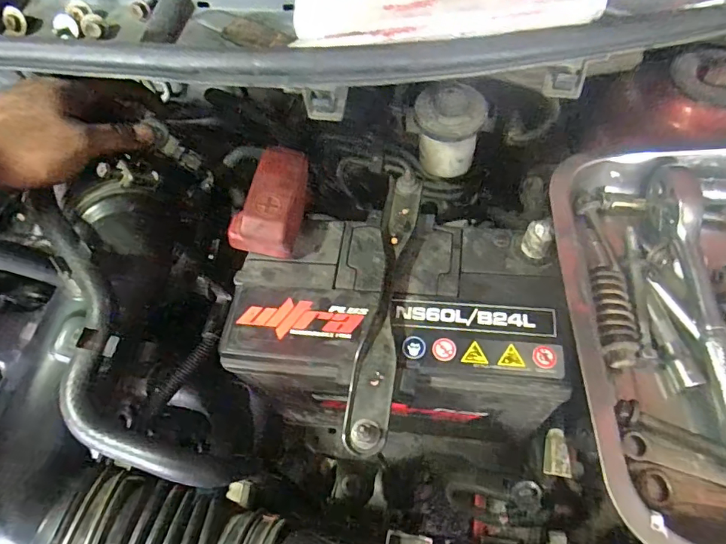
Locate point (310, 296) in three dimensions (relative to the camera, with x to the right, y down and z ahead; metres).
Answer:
(-0.036, 0.017, 0.328)

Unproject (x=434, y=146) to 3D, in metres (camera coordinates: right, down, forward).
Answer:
(0.057, -0.099, 0.371)

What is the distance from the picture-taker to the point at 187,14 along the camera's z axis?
0.355 meters

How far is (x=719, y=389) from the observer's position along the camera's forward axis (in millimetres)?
255

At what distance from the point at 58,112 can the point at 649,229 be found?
0.411 meters

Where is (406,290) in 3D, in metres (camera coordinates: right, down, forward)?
(0.030, 0.012, 0.319)

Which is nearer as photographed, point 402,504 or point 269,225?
point 269,225

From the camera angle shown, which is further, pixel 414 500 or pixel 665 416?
pixel 414 500

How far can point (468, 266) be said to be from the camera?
0.326 m

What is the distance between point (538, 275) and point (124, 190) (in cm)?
29.5

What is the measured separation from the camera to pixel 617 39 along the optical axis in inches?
11.04

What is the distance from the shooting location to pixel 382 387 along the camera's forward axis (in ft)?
0.949

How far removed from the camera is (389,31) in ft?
0.928

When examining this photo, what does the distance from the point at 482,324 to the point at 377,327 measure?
0.222ft

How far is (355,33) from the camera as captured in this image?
0.288 meters

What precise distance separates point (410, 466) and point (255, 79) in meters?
0.460

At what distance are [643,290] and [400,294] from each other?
15.7 centimetres

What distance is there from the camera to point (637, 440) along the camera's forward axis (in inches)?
10.36

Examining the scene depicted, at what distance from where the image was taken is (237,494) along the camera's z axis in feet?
1.062

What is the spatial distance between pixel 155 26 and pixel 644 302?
382 millimetres

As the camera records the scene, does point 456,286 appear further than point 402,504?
No

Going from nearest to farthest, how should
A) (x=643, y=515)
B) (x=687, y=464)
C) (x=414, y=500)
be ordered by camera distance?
(x=643, y=515) → (x=687, y=464) → (x=414, y=500)

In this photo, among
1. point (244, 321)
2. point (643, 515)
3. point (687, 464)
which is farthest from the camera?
point (244, 321)
